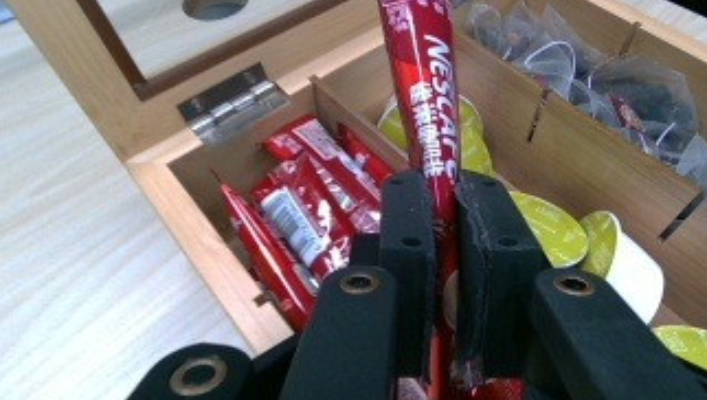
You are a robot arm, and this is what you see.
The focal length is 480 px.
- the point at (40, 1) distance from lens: 16cm
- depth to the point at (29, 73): 34cm
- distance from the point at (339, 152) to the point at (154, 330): 12cm
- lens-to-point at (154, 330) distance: 23cm
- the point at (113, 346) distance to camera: 22cm
